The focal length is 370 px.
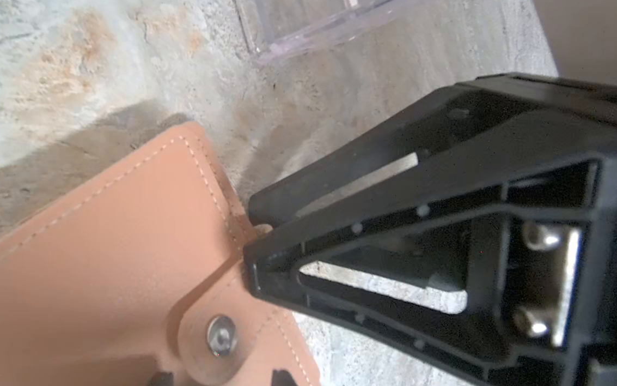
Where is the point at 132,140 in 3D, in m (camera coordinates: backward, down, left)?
(-0.099, -0.014, 0.052)

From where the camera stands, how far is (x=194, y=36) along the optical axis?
11.4 cm

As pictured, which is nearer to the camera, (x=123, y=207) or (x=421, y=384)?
(x=123, y=207)

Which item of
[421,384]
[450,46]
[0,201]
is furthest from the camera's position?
[450,46]

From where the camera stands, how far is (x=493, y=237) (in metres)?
0.097

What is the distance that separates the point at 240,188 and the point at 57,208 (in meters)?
0.061

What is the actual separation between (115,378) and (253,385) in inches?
1.77

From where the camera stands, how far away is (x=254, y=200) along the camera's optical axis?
122mm

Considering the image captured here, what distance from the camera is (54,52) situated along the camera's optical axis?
3.26 inches

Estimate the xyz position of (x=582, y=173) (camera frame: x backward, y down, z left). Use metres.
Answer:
(-0.084, -0.004, -0.051)

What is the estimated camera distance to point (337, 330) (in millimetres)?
162

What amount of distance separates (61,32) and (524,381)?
0.140 meters

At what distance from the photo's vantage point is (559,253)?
89 mm

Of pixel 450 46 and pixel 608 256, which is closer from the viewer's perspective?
pixel 608 256

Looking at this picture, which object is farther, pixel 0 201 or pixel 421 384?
pixel 421 384

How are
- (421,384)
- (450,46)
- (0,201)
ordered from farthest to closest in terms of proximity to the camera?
(450,46) → (421,384) → (0,201)

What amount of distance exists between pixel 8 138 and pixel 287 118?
94mm

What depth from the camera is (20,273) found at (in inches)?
2.81

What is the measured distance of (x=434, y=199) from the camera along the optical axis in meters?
0.088

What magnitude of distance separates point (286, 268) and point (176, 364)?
0.040 meters

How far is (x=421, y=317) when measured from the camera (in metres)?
0.103

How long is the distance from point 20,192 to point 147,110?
0.133 feet

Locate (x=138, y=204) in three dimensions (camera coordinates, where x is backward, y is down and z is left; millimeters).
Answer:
(-93, 3, 47)
